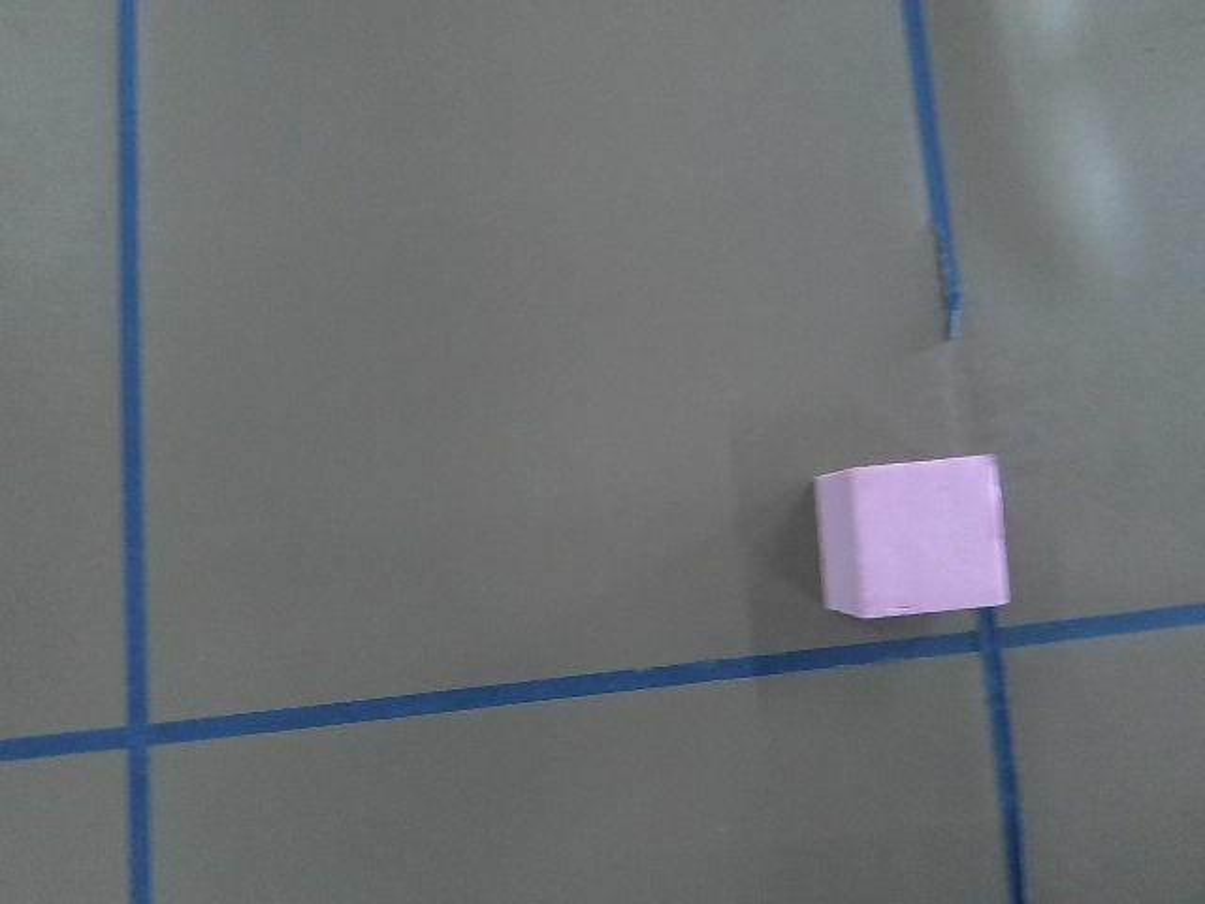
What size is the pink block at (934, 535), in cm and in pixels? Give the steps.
Physical span ≈ 7.5 cm
Opposite edges: (821, 546), (1001, 529)
Span in the image = √((1001 - 821)² + (546 - 529)²) = 181 px
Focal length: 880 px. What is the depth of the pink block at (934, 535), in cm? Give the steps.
Distance = focal length × physical span / span in the image = 880 × 7.5 / 181 = 36.5 cm
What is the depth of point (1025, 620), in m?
0.414
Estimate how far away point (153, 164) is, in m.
0.432
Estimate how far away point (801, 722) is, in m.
0.408
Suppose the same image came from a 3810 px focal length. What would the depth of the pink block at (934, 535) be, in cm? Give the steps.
Distance = focal length × physical span / span in the image = 3810 × 7.5 / 181 = 157.9 cm
